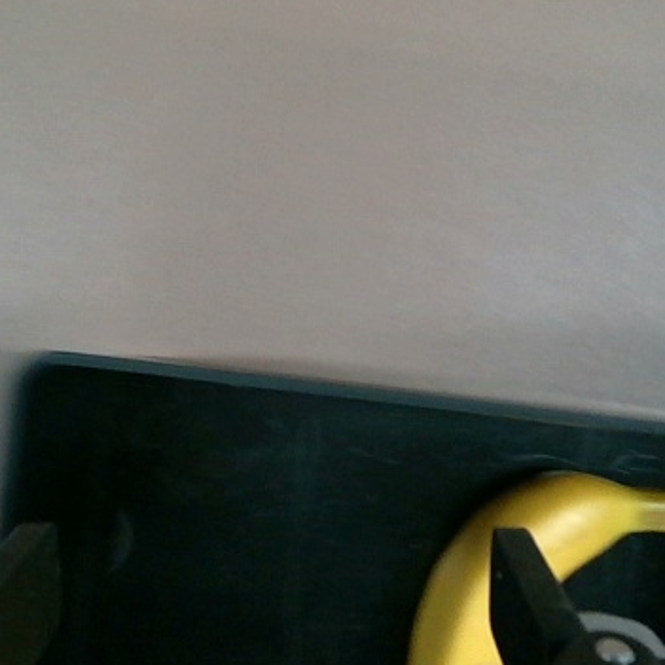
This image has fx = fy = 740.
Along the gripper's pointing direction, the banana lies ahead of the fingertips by 13.0 centimeters.
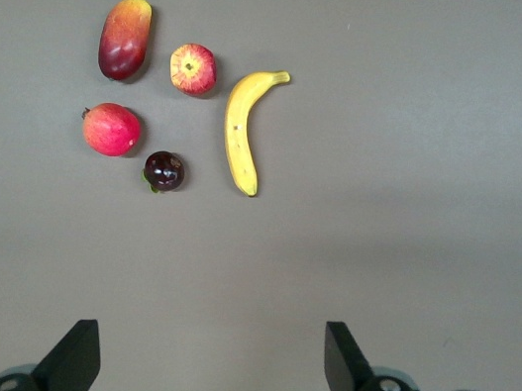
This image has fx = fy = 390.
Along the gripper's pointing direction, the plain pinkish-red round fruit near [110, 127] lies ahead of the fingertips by 39.0 centimeters.
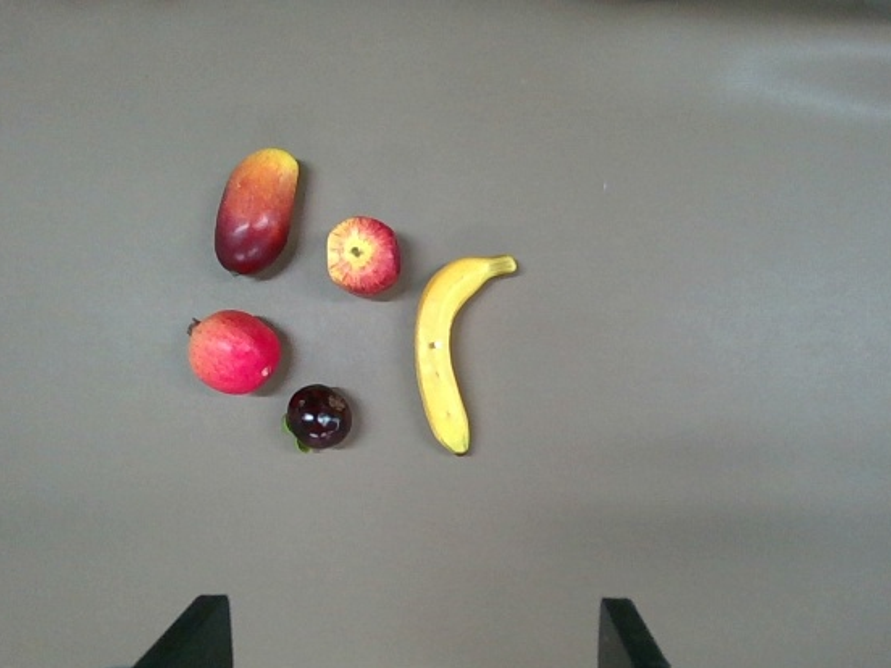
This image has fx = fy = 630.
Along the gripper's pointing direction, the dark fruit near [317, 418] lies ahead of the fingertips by 40.8 centimeters.
